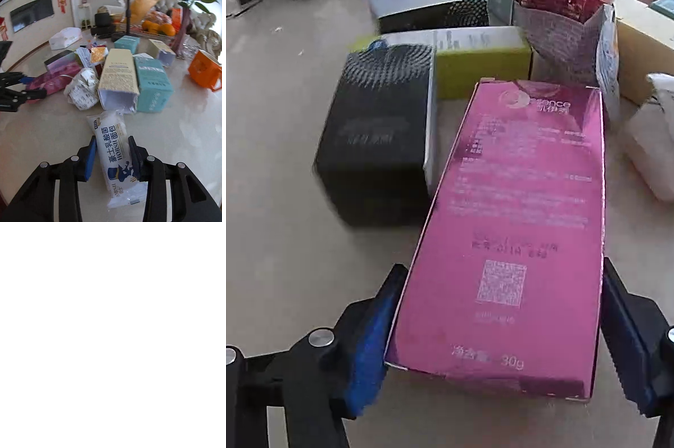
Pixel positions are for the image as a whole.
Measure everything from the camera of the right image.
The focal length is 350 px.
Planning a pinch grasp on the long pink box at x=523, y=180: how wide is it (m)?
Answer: ~0.06 m
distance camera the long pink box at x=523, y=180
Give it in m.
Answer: ~0.12 m
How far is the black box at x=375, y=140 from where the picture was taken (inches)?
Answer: ~4 in
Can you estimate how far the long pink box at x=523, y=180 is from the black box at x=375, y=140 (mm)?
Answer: ~52 mm
